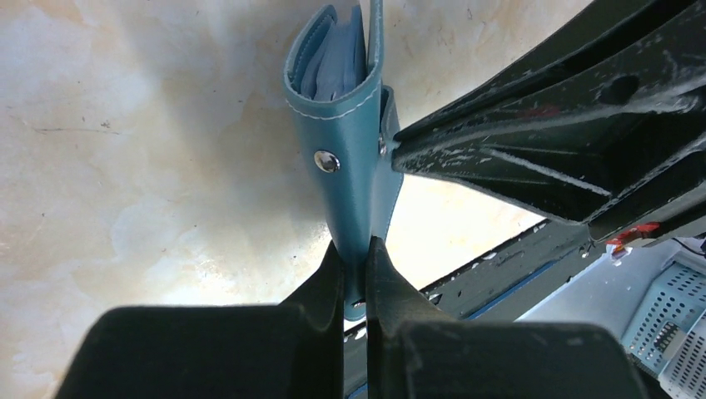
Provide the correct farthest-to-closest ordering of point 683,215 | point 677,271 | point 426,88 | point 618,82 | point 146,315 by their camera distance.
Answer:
1. point 677,271
2. point 426,88
3. point 683,215
4. point 618,82
5. point 146,315

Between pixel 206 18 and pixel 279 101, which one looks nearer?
pixel 206 18

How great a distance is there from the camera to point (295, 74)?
0.298ft

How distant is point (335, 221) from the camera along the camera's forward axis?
0.108 m

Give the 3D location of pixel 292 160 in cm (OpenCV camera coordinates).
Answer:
(-2.9, -1.7, 15.7)

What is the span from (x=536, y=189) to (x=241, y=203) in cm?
12.2

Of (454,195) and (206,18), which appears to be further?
(454,195)

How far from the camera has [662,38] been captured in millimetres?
88

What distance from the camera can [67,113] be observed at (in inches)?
4.23

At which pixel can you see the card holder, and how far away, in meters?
(354,158), 0.093 meters

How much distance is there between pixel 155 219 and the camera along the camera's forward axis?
13.6 centimetres

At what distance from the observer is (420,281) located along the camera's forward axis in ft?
0.850

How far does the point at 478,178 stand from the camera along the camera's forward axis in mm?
146

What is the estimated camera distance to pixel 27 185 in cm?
11.0

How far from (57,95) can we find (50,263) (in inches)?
2.31

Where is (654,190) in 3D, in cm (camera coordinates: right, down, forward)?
(9.2, -0.3, 11.1)

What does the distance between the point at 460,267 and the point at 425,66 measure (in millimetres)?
165

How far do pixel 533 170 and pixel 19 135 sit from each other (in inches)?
6.69
